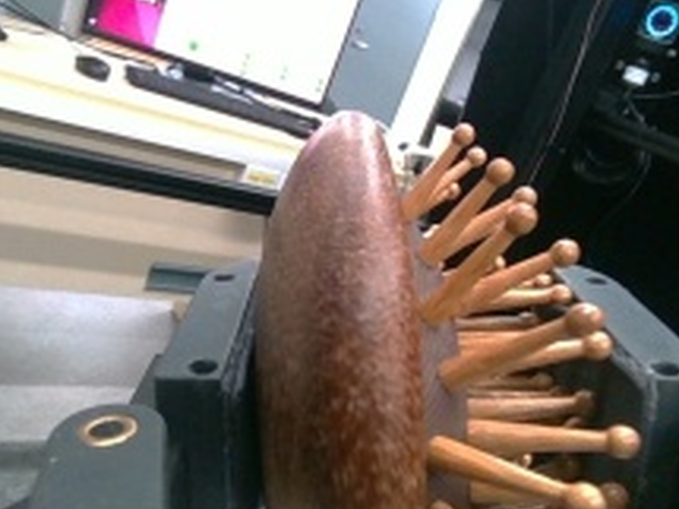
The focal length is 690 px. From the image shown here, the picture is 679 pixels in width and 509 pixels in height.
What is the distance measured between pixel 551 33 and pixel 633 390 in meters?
1.341

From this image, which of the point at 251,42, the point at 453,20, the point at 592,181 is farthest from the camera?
the point at 453,20

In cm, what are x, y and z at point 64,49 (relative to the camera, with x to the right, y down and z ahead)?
(-59.0, -44.0, 147.4)

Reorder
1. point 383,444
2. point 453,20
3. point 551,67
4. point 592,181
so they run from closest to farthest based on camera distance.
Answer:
1. point 383,444
2. point 551,67
3. point 592,181
4. point 453,20

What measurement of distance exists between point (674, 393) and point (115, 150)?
124.7 cm

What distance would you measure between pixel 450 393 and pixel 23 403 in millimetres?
1620

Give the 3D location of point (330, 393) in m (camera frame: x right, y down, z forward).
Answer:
(-0.001, 0.015, 0.071)

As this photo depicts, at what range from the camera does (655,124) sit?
1354 millimetres

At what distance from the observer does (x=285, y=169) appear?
1.450 m

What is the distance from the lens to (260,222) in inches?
60.54

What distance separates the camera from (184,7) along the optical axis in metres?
1.574

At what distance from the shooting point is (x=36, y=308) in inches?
74.40

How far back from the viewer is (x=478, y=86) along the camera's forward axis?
1.298 metres

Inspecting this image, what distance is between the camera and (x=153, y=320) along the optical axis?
2.077 meters

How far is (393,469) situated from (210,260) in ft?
4.882

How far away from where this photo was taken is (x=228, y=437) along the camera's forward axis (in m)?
0.079

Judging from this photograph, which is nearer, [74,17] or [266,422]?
[266,422]

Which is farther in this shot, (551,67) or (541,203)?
(541,203)

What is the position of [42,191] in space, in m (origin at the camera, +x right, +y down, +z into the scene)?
(-0.557, -0.118, 1.280)

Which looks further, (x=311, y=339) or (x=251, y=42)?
(x=251, y=42)

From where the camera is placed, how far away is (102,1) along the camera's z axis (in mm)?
1500

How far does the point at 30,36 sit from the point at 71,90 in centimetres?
35.6

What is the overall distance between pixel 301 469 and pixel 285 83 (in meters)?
1.746
